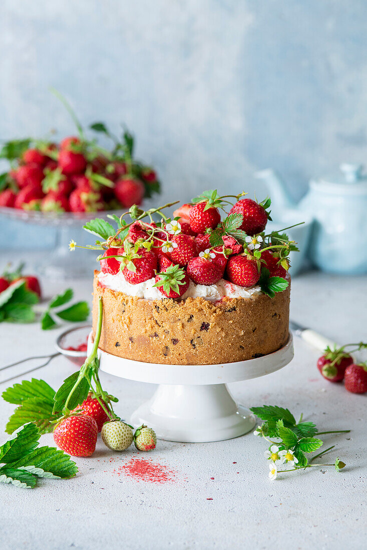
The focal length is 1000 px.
Q: Would a ruler show the ripe red strawberry @ x=76, y=435 as wider than 1 cm? (Y/N)
A: Y
Q: Longest visible extent of the pile of strawberries @ x=197, y=247? Tell me briefly.
A: Around 16.0 cm long.
Q: What length does the white cake stand @ x=194, y=394 have? Tell me briefly.
A: Estimated 17.5 cm.
Q: The length of the golden cake crust @ x=191, y=327 is what? Tell me briefly.
A: Around 16.7 cm, longest side.
